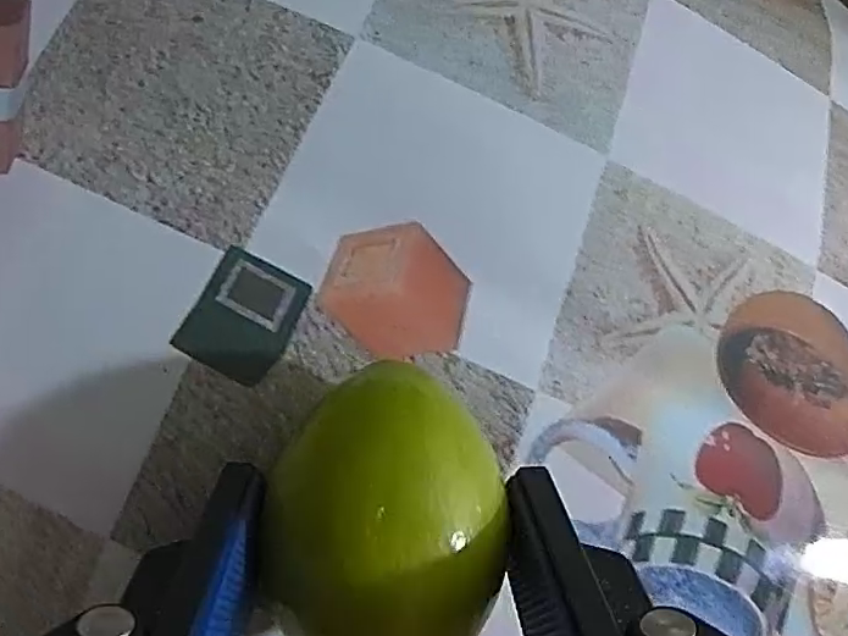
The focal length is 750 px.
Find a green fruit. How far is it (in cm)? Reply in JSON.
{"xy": [387, 492], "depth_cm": 9.9}
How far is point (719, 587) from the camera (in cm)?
14.6
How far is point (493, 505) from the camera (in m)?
0.10
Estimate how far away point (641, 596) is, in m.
0.08
